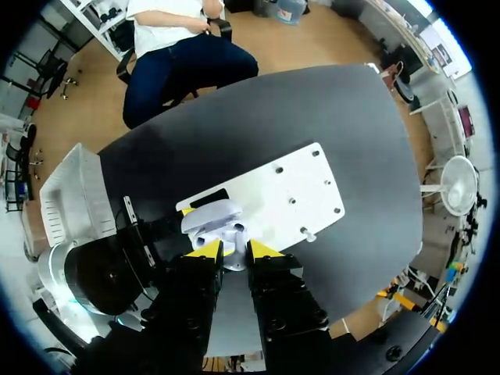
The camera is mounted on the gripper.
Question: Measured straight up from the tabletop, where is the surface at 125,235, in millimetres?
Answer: 166 mm

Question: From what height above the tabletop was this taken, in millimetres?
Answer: 296 mm

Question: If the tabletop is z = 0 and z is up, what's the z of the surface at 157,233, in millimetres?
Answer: 158 mm

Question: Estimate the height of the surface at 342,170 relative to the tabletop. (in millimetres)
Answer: 0 mm

